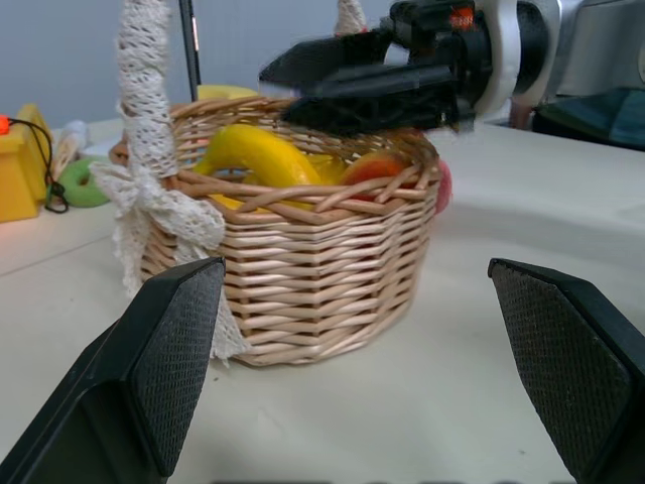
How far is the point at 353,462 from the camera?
173 mm

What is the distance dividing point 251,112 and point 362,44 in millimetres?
130

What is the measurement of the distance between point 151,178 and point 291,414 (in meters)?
0.13

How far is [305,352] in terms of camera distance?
0.692 feet

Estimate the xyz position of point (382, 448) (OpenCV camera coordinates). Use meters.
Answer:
(0.028, 0.092, 0.179)

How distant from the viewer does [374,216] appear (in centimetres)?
18.7

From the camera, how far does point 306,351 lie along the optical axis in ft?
0.69

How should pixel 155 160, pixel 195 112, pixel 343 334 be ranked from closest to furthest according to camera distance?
pixel 155 160 < pixel 343 334 < pixel 195 112

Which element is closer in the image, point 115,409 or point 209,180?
point 115,409

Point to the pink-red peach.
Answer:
(442, 186)

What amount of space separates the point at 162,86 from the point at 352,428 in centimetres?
17.5

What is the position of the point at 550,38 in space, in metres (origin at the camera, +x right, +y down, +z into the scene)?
(0.112, -0.101, 0.191)

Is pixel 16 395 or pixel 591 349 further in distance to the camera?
pixel 16 395

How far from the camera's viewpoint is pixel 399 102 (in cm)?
17.4

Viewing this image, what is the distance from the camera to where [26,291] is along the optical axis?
27.2cm

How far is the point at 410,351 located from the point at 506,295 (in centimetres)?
14.7

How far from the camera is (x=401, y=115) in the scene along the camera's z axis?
0.18 metres

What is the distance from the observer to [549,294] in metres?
0.07
